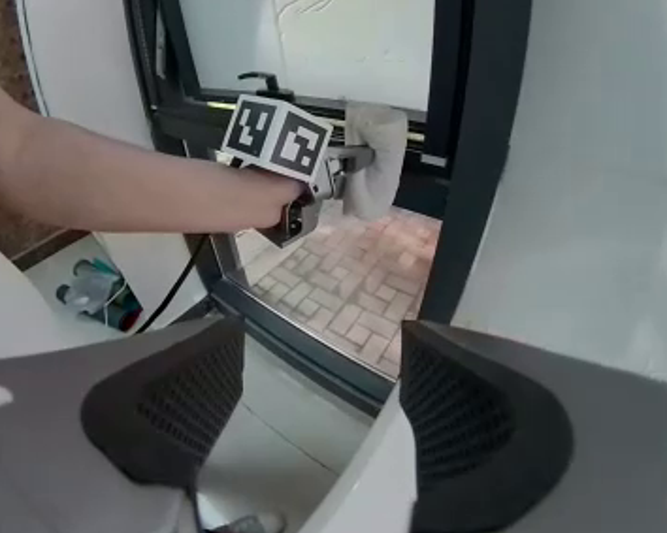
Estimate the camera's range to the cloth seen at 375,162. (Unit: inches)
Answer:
Approximately 13.7 in
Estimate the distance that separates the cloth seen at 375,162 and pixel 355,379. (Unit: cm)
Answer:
Approximately 76.8 cm
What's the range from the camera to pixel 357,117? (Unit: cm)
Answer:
Approximately 33.8 cm
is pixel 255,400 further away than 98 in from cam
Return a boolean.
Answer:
False
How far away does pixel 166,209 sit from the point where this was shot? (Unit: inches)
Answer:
Approximately 8.1 in
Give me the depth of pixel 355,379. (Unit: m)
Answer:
Approximately 0.933 m
